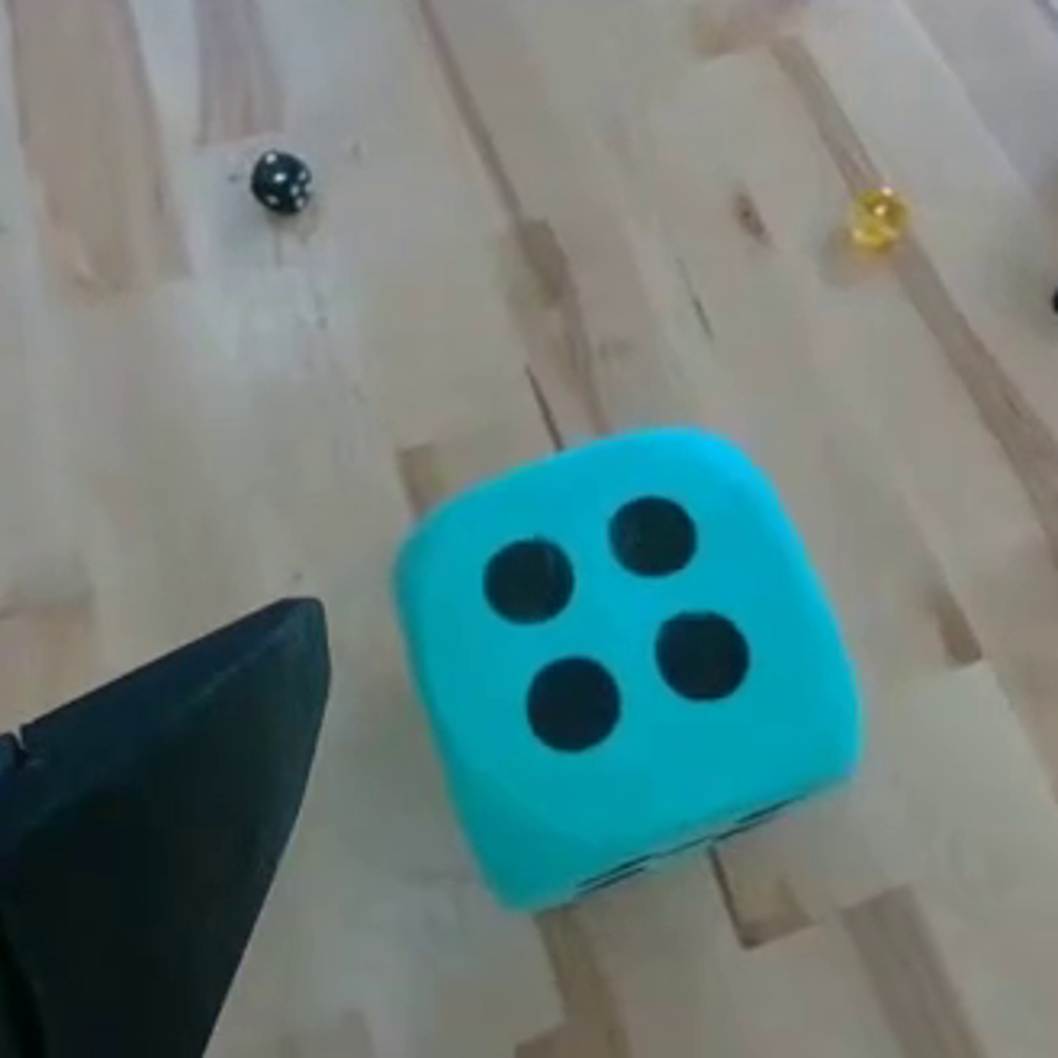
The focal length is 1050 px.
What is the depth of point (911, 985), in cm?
24.5
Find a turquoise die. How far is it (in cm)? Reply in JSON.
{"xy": [619, 622], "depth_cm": 19.9}
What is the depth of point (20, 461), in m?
0.298
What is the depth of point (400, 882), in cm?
25.3
